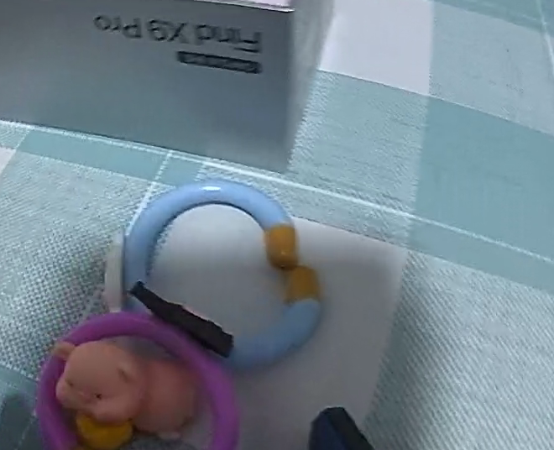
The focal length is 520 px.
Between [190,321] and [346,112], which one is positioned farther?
[346,112]

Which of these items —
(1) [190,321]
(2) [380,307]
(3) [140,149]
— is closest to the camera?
(1) [190,321]

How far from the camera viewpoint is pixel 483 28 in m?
0.221

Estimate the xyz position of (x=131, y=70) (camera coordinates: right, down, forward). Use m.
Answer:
(-0.042, -0.047, 0.146)

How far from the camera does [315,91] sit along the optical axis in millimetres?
191

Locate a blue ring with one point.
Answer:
(220, 271)

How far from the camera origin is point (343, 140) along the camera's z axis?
6.98 inches

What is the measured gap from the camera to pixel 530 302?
0.145m

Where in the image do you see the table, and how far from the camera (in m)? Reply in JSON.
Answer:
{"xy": [552, 212], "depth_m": 0.164}

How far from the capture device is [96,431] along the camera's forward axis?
0.112 m

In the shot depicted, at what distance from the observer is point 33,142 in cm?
17.5

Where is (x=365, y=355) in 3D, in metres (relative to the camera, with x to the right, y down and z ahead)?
(0.025, 0.034, 0.135)

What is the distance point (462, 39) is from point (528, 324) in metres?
0.133

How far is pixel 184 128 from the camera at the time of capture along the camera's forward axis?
163mm

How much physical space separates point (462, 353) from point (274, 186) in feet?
0.253

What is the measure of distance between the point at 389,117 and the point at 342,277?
6.9cm

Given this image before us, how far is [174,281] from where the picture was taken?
0.145m

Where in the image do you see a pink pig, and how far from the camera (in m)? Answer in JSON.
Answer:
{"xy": [150, 392], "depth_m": 0.112}

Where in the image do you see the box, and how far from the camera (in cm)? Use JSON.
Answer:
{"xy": [99, 60], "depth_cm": 14.4}

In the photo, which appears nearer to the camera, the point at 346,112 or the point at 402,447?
the point at 402,447

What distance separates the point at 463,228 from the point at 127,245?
104 millimetres
